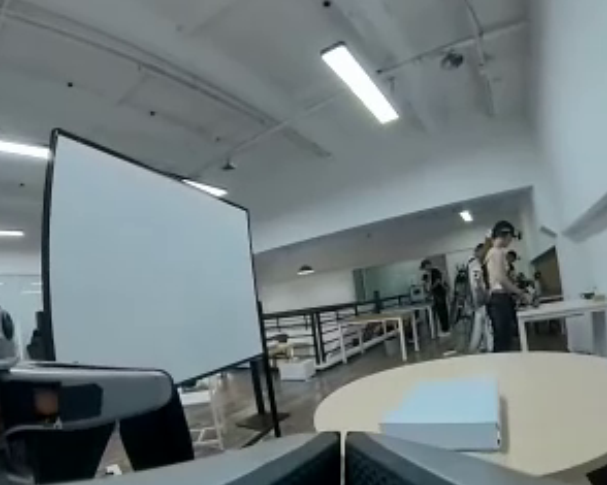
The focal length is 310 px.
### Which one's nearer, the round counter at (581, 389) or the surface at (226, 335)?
the round counter at (581, 389)

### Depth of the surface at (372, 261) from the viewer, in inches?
224 in

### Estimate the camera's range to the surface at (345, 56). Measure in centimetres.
219 cm

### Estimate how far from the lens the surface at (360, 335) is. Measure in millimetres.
5437 mm

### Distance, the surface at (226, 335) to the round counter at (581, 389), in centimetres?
147 cm

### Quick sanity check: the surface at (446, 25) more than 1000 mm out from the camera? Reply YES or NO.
YES

